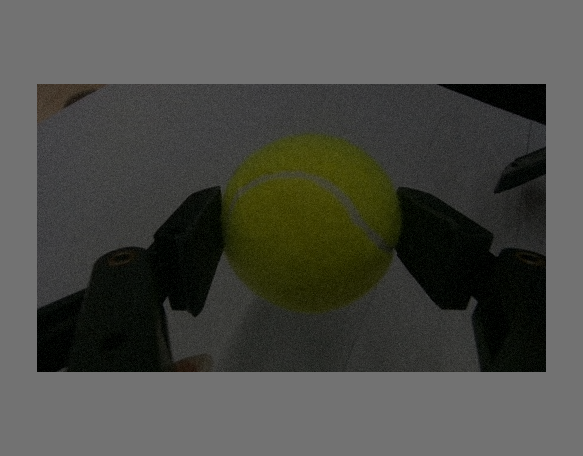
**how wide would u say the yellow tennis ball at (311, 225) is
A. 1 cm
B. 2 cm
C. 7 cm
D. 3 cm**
C

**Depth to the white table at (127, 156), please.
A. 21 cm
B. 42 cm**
A

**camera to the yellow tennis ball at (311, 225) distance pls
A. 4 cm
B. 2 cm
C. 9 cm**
C

